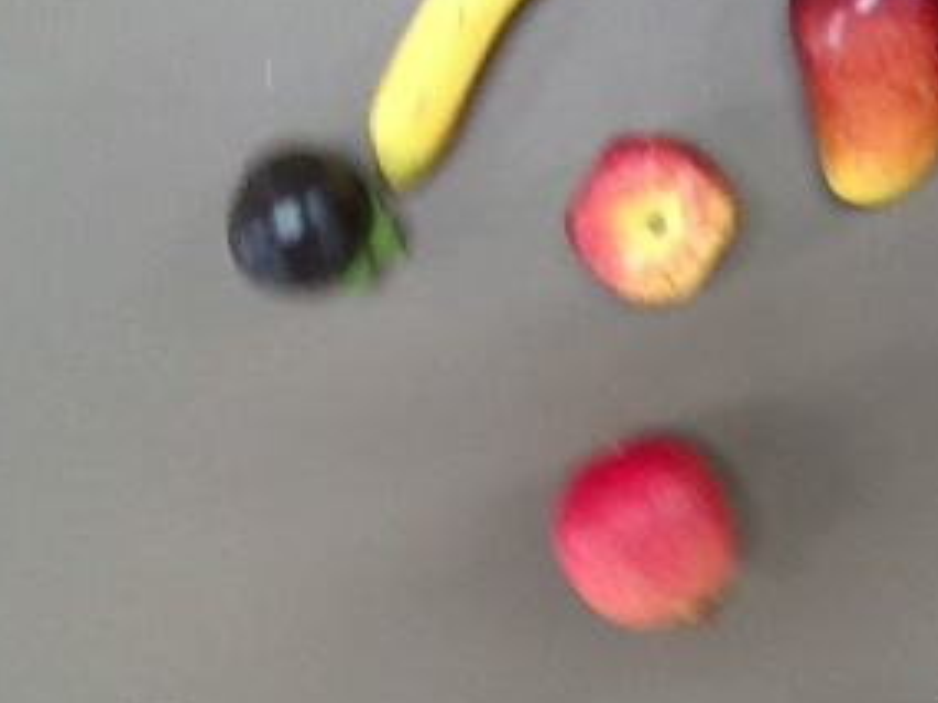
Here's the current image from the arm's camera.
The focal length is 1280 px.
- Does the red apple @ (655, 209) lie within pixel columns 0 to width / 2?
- no
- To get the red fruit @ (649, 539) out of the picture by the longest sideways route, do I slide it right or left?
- left
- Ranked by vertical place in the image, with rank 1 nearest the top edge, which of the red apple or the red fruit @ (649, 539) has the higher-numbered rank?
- the red fruit
